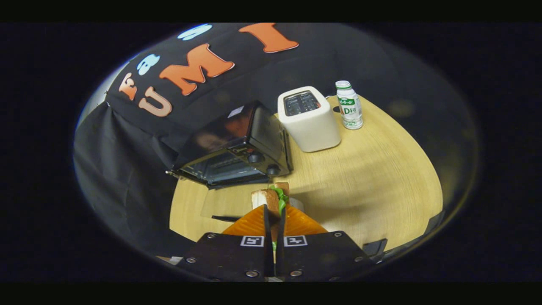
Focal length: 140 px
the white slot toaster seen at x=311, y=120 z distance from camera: 29.2 cm.
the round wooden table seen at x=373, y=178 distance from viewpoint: 27.6 cm.
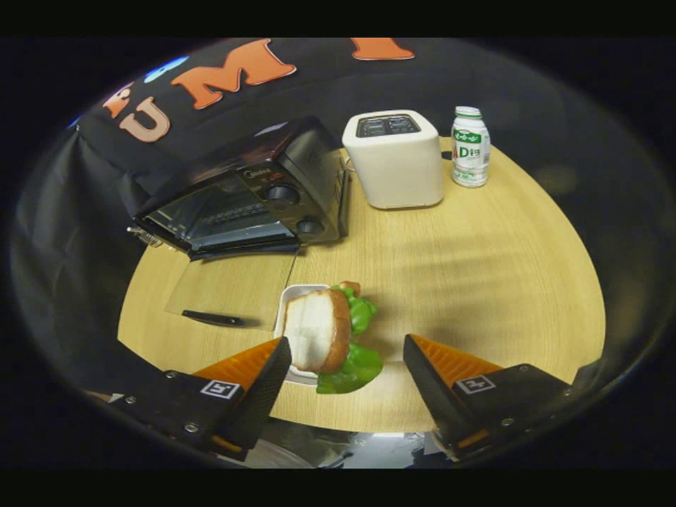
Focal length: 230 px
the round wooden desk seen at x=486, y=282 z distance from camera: 26.2 cm.
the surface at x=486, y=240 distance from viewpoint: 29.3 cm.
